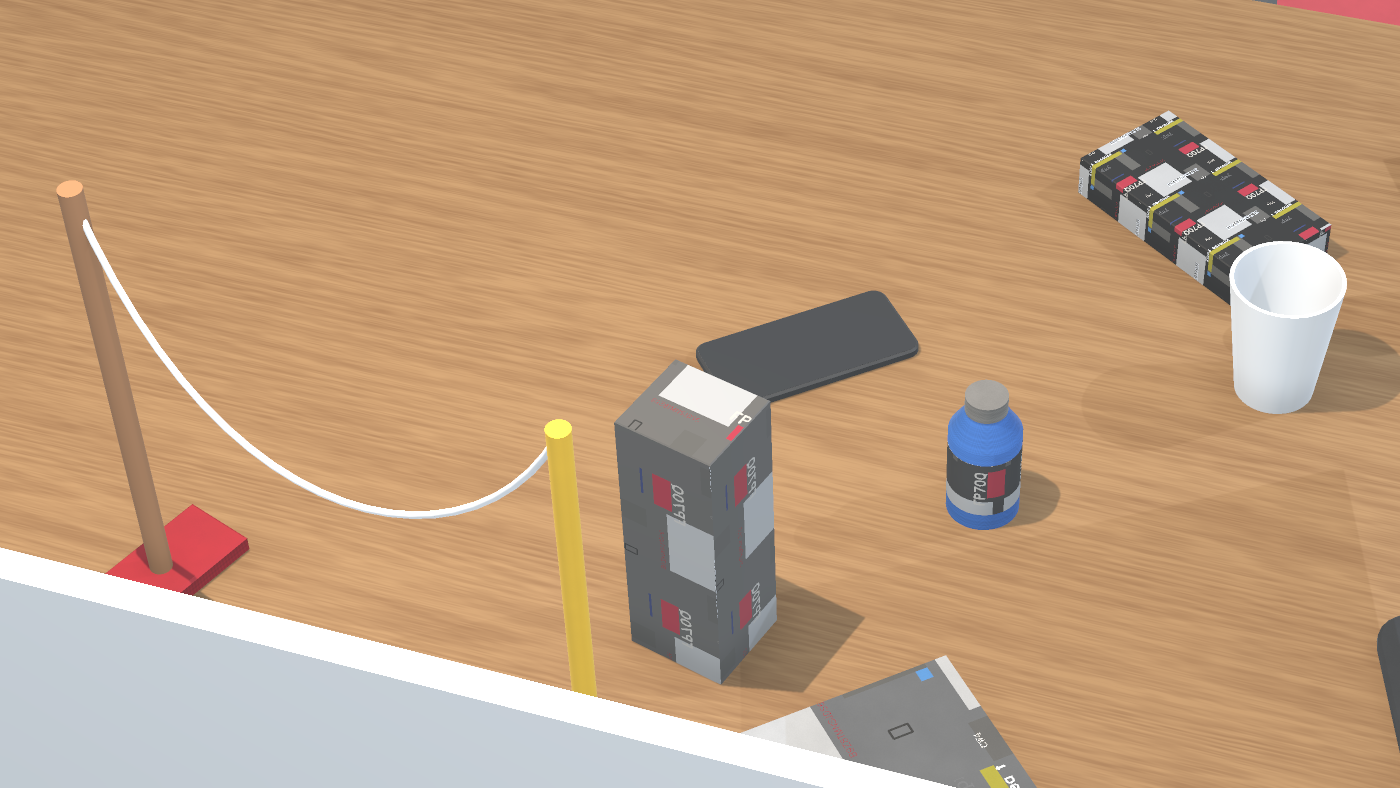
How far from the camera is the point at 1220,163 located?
7.467 ft

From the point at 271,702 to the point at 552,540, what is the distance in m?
0.50

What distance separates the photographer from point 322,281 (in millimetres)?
2271

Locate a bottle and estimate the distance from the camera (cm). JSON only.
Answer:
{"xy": [984, 458], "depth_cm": 200.7}

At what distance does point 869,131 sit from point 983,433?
449 millimetres

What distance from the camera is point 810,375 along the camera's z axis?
2163 millimetres

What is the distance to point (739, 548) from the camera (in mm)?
1904

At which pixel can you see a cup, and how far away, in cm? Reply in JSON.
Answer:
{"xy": [1282, 322], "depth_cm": 205.1}

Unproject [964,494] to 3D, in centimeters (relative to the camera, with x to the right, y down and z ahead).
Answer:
(18.4, 7.0, 203.8)

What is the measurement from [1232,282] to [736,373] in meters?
0.37

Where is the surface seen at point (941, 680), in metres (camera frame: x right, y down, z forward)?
(0.158, 0.188, 1.926)

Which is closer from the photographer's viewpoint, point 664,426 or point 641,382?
point 664,426

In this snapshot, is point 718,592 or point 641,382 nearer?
point 718,592

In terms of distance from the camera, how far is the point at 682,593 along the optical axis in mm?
1922

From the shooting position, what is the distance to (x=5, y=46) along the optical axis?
8.215ft

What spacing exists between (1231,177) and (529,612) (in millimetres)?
662

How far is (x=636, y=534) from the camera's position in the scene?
6.272ft

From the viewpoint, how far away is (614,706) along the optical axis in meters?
1.51

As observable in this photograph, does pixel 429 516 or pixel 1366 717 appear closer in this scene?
pixel 429 516
